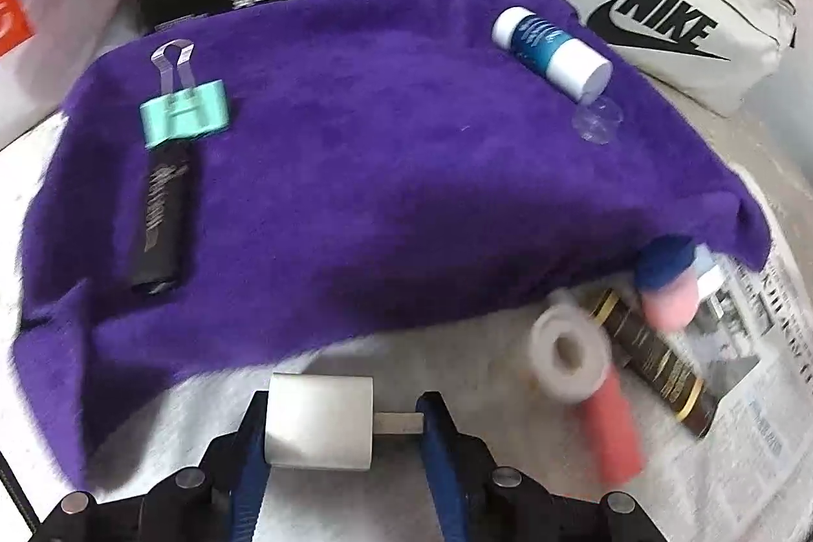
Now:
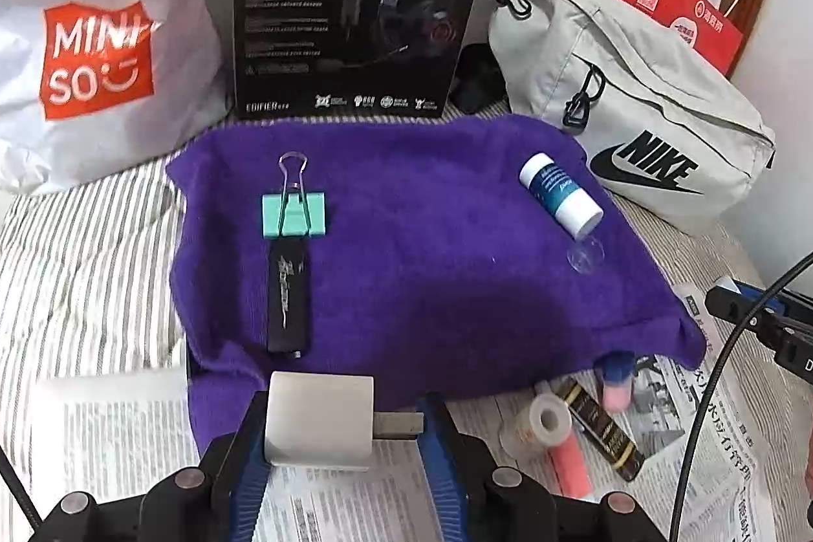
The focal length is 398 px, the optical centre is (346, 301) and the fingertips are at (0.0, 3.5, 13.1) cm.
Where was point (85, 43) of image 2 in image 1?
out of view
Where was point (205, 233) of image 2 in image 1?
[68, 163]
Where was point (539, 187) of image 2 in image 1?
[520, 45]
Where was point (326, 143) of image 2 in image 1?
[233, 32]
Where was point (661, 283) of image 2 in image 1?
[706, 153]
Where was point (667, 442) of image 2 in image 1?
[740, 374]
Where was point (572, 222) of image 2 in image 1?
[571, 81]
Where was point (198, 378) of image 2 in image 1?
[30, 331]
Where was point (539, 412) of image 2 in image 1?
[550, 340]
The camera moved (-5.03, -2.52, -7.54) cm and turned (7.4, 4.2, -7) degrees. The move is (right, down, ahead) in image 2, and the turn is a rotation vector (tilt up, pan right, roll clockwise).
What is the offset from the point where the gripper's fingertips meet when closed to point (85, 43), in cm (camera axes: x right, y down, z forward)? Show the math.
Match in image 1: out of view, so can't triangulate
Depth by eye ≈ 17.4 cm
Right of the camera ≈ -16.9 cm
Down from the camera ≈ -16.7 cm
From the fingertips = (right, down, depth) − fingertips = (-16.9, -16.7, 17.4) − (0.0, 3.5, 13.1) = (-16.9, -20.2, 4.3) cm
Between the fingers? no
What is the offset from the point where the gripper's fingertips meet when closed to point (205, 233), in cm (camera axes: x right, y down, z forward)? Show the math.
Match in image 1: (68, 163)
Lens distortion: too large to triangulate
Depth by eye ≈ 22.1 cm
Right of the camera ≈ -8.3 cm
Down from the camera ≈ -4.0 cm
From the fingertips = (right, down, depth) − fingertips = (-8.3, -4.0, 22.1) − (0.0, 3.5, 13.1) = (-8.3, -7.5, 9.0) cm
Between the fingers? no
